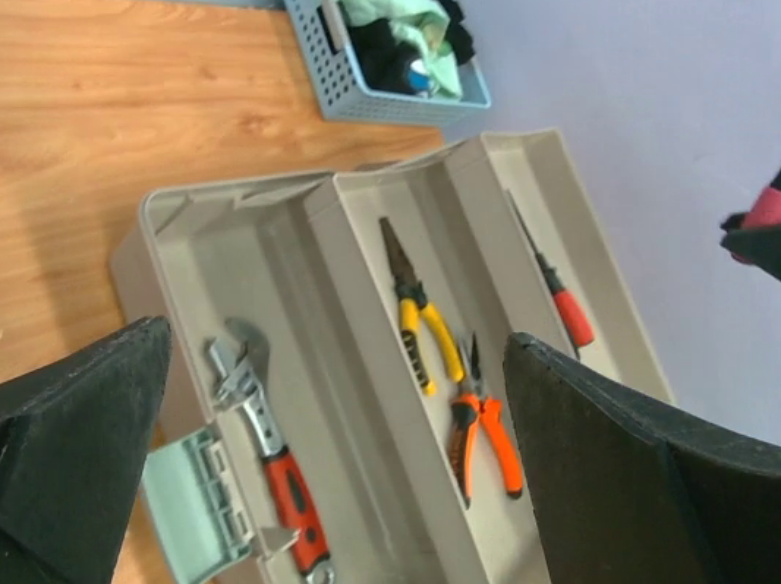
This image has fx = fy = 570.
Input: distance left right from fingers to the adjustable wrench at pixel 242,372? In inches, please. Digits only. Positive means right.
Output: -3
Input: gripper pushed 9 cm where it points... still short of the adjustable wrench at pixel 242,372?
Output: Yes.
